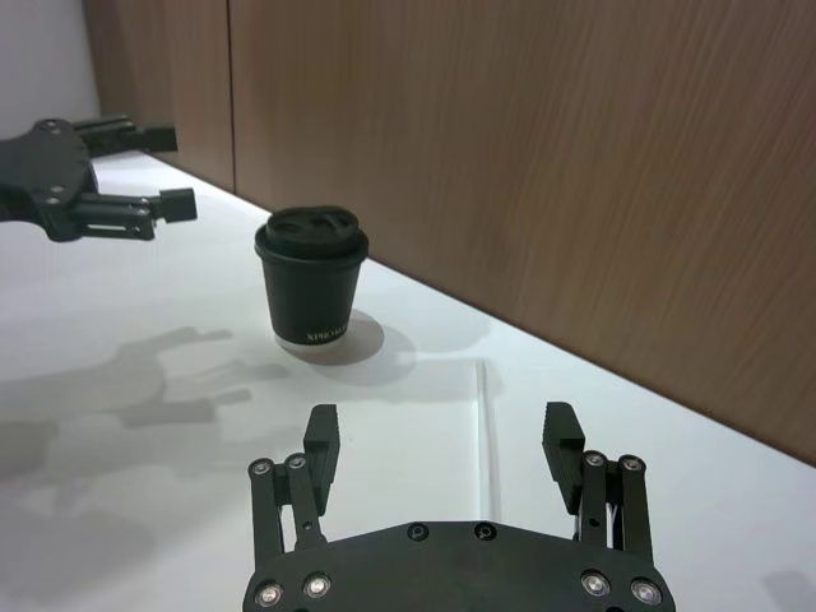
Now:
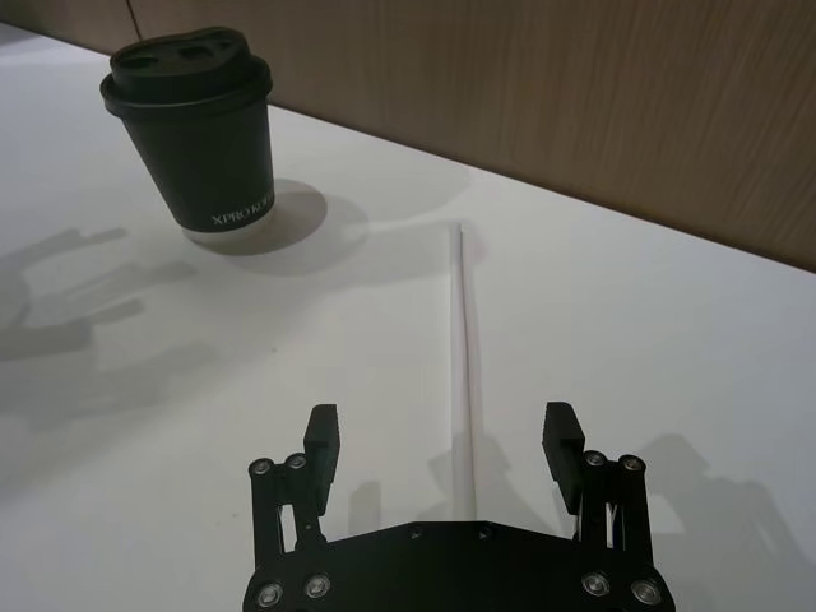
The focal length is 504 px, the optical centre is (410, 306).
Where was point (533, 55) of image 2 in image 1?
[548, 250]
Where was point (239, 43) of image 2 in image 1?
[354, 224]
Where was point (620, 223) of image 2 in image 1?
[602, 377]
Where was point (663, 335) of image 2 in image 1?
hidden
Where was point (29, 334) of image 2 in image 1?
[168, 405]
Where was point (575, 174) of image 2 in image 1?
[571, 335]
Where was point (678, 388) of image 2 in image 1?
hidden
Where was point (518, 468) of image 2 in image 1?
hidden
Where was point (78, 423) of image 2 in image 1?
[211, 477]
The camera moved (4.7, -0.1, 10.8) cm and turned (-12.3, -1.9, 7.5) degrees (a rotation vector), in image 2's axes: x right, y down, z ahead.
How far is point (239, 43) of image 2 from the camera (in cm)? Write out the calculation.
Same point in image 1: (354, 224)
Lens distortion: small
With the camera's turn undone = (354, 224) rotated by (12.3, 1.9, -7.5) degrees = (350, 116)
Shift in x = 350 - 239 = 111 px
Pixels from centre = 350 - 410 = -60 px
Depth = (focal length * move right - pixels from centre * move ahead) / shift = (504 * 4.7 - (-60) * 10.8) / 111 = (2368.8 - (-648)) / 111 = 3016.8 / 111 = 27.2 cm
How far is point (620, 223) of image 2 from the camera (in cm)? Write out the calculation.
Same point in image 1: (602, 377)
Lens distortion: small
With the camera's turn undone = (602, 377) rotated by (12.3, 1.9, -7.5) degrees = (622, 242)
Shift in y = 242 - 223 = 19 px
Pixels from centre = 242 - 306 = -64 px
Depth = (focal length * move down - pixels from centre * move ahead) / shift = (504 * (-0.1) - (-64) * 10.8) / 19 = (-50.4 - (-691.2)) / 19 = 640.8 / 19 = 33.7 cm
